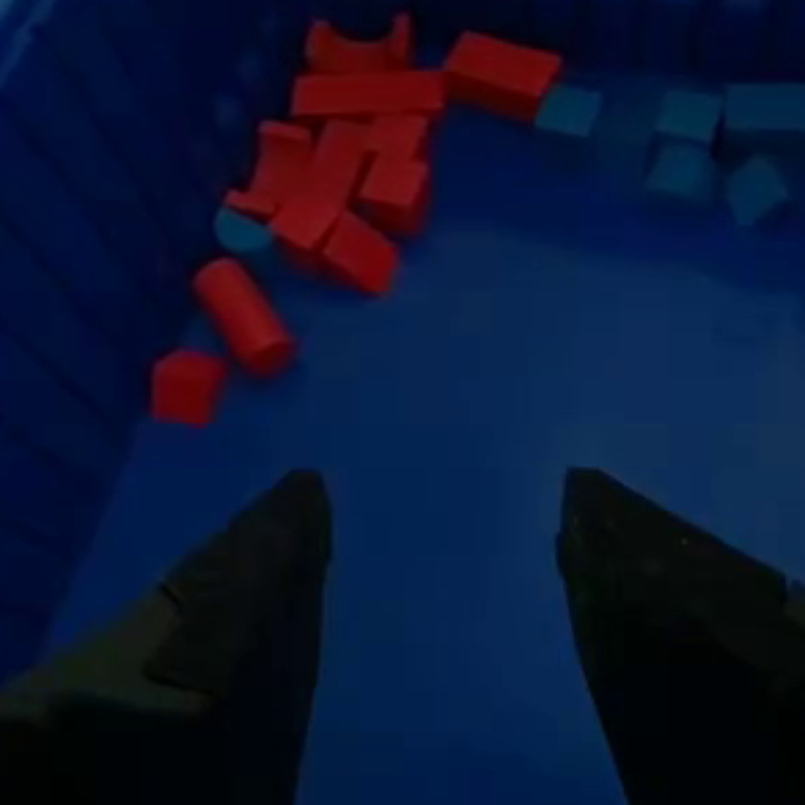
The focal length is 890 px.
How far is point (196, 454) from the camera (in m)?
0.453
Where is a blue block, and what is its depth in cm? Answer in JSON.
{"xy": [679, 179], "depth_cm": 45.5}
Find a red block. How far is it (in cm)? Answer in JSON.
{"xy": [504, 72], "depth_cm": 48.9}
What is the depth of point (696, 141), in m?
0.453
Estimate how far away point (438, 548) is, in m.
0.410
